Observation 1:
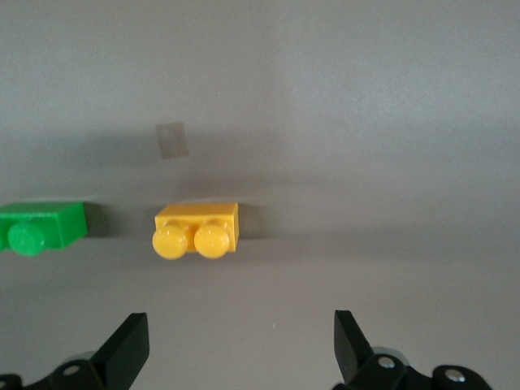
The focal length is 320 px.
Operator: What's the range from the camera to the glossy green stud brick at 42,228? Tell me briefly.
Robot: That's 23.7 cm.
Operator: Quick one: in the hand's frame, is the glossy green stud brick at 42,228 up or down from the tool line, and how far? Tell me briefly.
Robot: Go 3.3 cm up.
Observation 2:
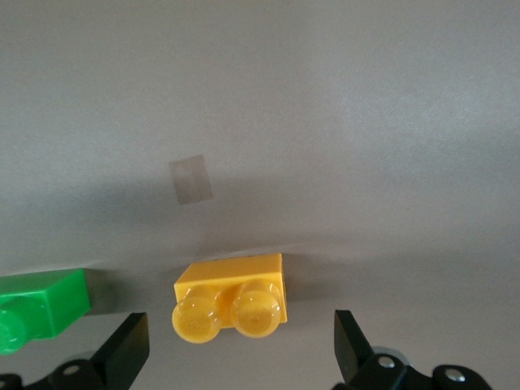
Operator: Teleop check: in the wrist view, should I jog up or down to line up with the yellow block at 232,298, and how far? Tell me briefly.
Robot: About 0.4 cm up.
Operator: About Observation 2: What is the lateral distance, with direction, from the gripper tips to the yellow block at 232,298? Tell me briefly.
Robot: Maybe 0.7 cm left.
